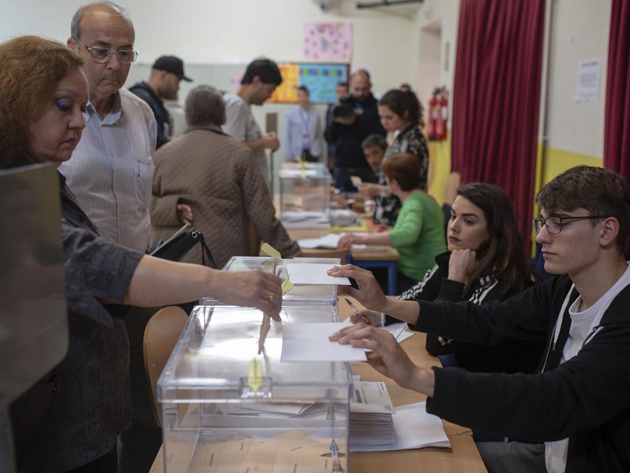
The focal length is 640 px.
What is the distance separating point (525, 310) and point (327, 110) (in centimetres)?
718

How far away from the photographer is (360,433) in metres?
1.42

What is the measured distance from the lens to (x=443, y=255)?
2.43 meters

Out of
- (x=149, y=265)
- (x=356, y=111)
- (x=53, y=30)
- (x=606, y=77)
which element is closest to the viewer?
(x=149, y=265)

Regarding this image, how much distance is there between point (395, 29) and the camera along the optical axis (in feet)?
28.6

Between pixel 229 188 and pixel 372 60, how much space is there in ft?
21.0

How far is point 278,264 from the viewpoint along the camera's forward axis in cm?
166

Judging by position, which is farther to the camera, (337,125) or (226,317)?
(337,125)

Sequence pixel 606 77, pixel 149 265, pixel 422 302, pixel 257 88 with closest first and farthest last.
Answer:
1. pixel 149 265
2. pixel 422 302
3. pixel 606 77
4. pixel 257 88

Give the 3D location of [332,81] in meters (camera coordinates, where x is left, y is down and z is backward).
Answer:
(-0.24, -2.10, -8.76)

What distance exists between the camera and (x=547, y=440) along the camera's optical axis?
1.22 meters

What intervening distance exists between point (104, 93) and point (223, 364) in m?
1.22

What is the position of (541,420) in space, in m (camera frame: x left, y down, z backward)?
(-0.43, 0.35, -1.21)

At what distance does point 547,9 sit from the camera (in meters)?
3.86

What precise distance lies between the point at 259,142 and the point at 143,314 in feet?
6.88

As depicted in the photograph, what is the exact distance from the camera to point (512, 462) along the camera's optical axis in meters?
1.63

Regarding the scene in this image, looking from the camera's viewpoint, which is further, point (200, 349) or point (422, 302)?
point (422, 302)

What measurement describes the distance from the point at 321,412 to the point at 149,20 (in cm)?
812

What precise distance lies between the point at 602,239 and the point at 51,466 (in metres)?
1.26

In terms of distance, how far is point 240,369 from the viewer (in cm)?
107

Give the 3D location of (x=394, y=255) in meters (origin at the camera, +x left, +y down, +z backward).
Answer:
(-0.42, 0.10, -3.39)

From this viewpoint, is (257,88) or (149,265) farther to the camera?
(257,88)

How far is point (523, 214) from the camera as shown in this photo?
398 centimetres
